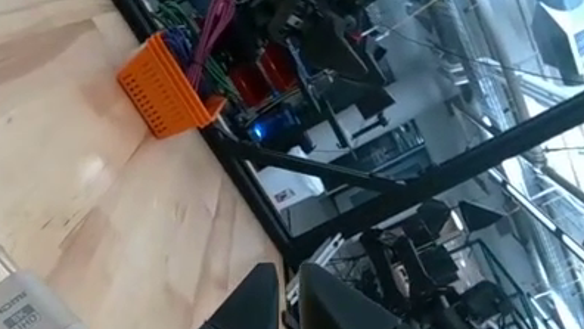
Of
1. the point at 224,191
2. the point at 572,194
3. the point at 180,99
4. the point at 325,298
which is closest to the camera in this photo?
the point at 325,298

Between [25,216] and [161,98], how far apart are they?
0.895 ft

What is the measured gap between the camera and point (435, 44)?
412.8 cm

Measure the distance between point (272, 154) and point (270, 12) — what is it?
248 millimetres

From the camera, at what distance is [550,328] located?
13.300 ft

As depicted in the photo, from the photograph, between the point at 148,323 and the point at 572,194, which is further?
the point at 572,194

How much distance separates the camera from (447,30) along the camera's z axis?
13.464 feet

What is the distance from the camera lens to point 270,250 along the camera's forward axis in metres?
0.78

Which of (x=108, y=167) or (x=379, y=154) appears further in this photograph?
(x=379, y=154)

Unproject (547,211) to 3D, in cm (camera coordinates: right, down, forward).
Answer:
(211.9, 40.3, 415.2)

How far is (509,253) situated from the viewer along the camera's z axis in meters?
4.18

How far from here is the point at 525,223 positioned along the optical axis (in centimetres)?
417.4

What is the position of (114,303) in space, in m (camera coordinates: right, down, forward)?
(-0.127, 0.099, 0.325)

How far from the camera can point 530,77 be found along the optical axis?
401.7 cm

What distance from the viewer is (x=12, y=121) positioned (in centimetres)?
32.1

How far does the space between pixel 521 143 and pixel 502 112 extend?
3.58m

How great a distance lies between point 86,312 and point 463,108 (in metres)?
4.16
